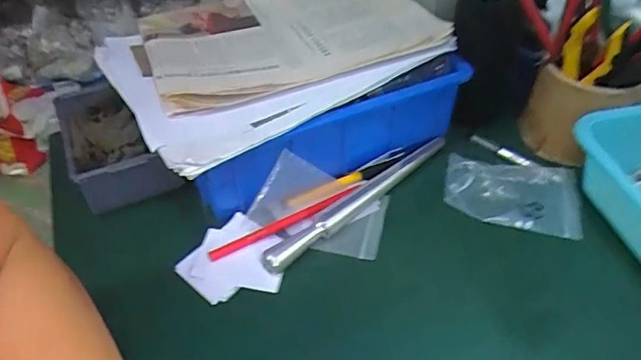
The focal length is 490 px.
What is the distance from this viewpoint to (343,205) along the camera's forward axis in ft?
1.462

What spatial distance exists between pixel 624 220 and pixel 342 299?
0.803 feet

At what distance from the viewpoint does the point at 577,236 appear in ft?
1.426

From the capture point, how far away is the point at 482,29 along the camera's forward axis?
47.0cm

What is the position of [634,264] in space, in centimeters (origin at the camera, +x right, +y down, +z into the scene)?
(26.3, 7.1, 41.1)

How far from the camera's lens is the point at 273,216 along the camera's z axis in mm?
466

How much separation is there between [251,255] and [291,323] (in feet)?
0.229

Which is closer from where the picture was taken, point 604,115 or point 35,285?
point 35,285

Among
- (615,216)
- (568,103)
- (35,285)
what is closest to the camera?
(35,285)

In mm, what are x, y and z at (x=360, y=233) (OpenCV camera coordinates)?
(38, 50, 464)

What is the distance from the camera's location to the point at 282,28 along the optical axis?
59.6 centimetres

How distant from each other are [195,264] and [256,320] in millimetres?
74

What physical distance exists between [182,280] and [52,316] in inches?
5.34

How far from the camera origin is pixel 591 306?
37.2 cm

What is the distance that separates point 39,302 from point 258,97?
0.249 m

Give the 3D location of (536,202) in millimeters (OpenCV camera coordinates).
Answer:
(196, 21, 446)

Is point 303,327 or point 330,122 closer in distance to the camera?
point 303,327

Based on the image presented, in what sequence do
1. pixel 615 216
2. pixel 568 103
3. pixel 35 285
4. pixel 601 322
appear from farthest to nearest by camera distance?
pixel 568 103 → pixel 615 216 → pixel 601 322 → pixel 35 285

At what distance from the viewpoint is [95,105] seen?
542 millimetres

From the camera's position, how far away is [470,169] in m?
0.473

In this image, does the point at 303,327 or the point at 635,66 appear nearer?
the point at 303,327

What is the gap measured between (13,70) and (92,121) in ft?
7.707

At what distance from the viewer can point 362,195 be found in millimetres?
459
